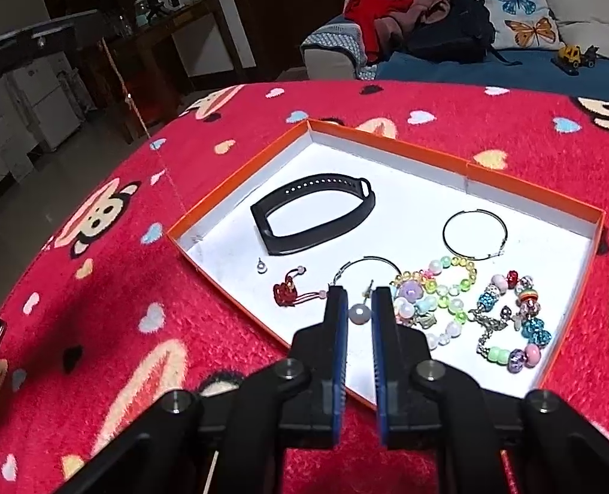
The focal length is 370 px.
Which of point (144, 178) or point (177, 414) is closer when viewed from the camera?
point (177, 414)

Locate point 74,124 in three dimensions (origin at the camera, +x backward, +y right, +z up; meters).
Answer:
(-3.698, -2.904, 1.377)

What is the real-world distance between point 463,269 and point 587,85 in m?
1.15

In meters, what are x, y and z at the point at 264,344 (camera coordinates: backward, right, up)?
(-0.249, -0.029, -0.068)

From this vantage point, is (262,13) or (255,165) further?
(262,13)

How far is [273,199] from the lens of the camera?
325 millimetres

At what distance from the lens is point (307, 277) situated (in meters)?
0.28

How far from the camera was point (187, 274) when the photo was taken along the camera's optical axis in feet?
1.06

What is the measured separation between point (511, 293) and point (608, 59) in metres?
1.49

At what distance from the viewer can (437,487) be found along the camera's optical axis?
156 millimetres

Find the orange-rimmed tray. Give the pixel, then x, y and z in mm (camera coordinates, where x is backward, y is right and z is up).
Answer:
(535, 198), at (-232, 170, 33)

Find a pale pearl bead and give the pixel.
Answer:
(359,313)

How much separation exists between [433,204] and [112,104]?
2919 millimetres

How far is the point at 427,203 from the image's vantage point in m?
0.29

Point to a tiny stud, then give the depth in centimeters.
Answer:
[260, 267], 29.1 centimeters

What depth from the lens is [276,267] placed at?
292 mm

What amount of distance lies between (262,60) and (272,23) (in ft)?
0.94

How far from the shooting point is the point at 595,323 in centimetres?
17.5

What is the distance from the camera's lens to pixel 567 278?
0.20 meters

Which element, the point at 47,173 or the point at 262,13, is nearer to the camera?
the point at 262,13
